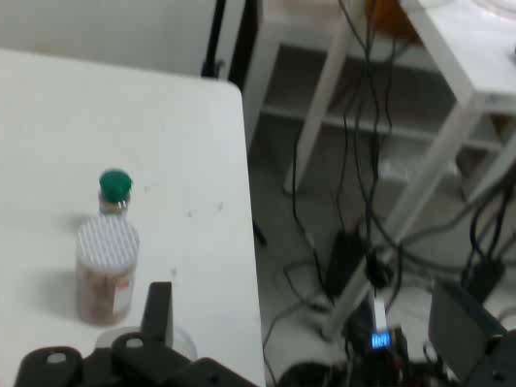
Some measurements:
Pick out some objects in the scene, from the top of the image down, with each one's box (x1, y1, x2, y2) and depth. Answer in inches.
- orange object: [365, 0, 417, 40], 53.0 in
- white side table: [323, 0, 516, 338], 33.4 in
- white side table: [243, 0, 502, 191], 68.9 in
- bottle with green cap: [99, 169, 132, 214], 26.4 in
- clear plastic container: [77, 215, 139, 325], 23.3 in
- black power adapter: [325, 230, 367, 298], 59.8 in

